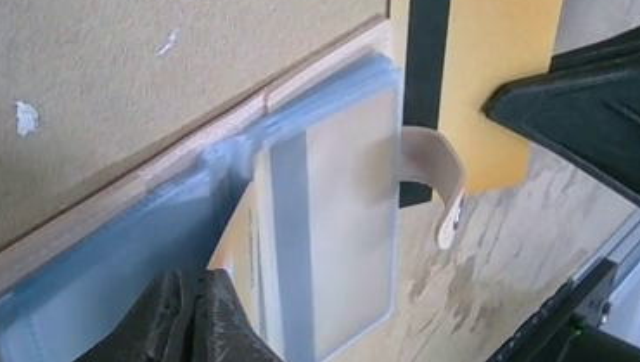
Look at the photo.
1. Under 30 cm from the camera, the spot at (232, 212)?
Yes.
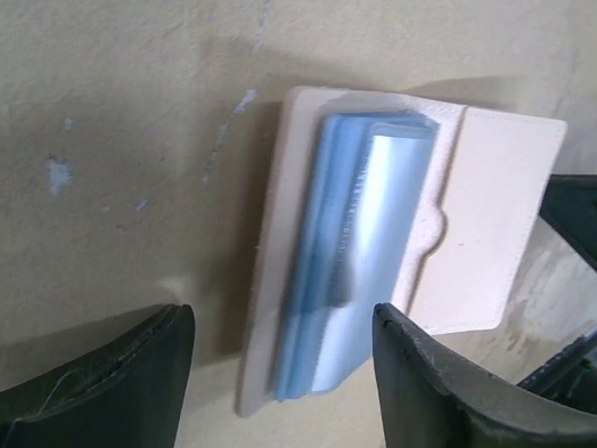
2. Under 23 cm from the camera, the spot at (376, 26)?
Yes.
